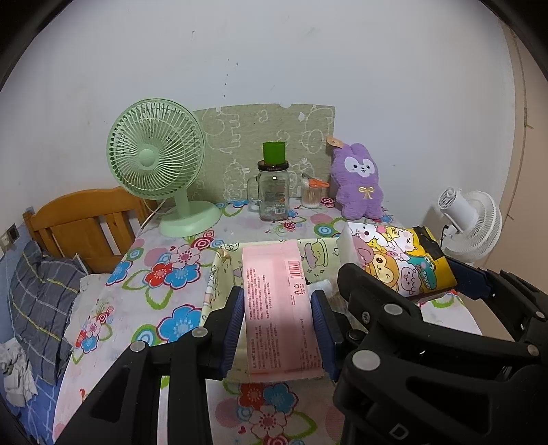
In which direction, rightward or leftward from the camera, would a sideways sweep of the green fan bring it into contact with the green lid? rightward
If an editor dragged the two together until they overlapped, respecting occlusion by depth, which of the green fan or the pink tissue pack would stay fully visible? the pink tissue pack
If the items were listed from top to bottom as they appear in the image, would the pink tissue pack come before the green lid? no
Drawing a vertical line through the green fan, how many of the pink tissue pack and the green fan lie strictly to its right in the picture: none or one? one
Would the pink tissue pack need a longer hook than the green fan to pull it in to the camera? no
If you spun the picture half a turn, which of the green lid or the pink tissue pack would sit lower in the frame? the green lid
